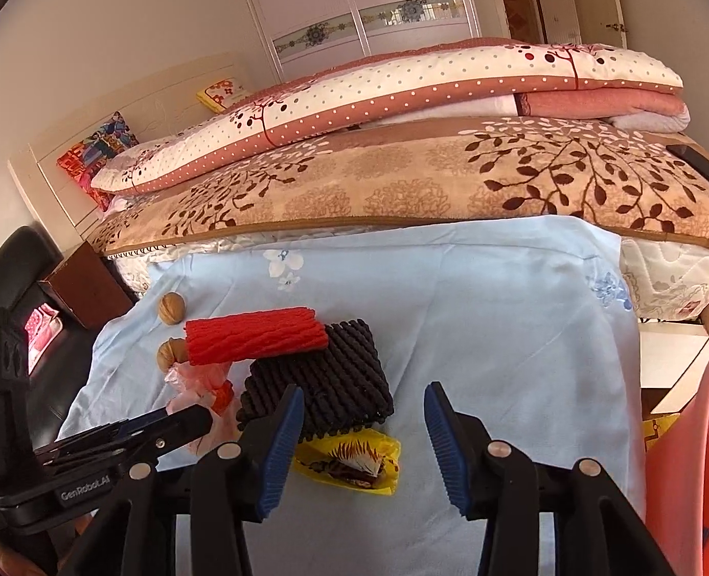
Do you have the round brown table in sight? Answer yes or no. No.
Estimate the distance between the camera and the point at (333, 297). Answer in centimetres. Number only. 25.7
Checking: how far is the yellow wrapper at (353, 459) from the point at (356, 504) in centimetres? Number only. 2.7
